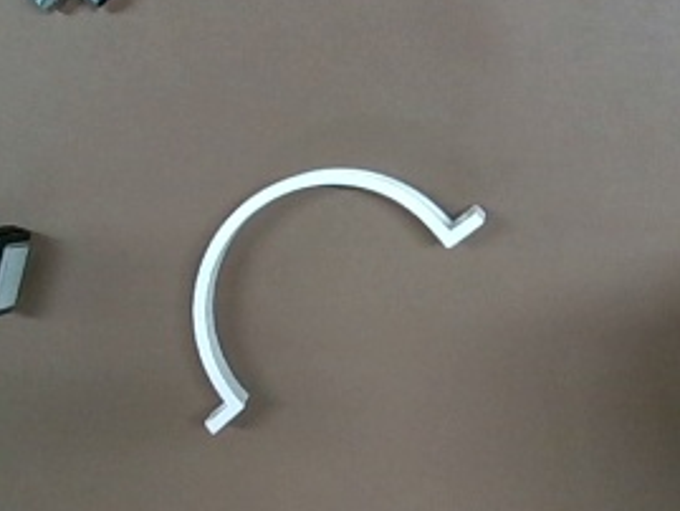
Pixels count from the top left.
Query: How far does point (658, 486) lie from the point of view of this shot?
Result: Roughly 57.4 cm
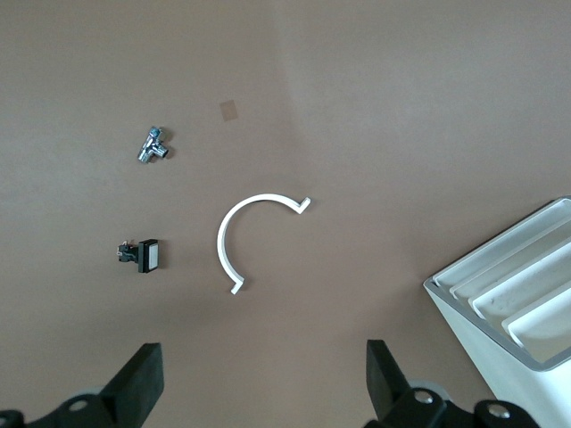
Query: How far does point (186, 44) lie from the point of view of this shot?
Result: Roughly 53.8 cm
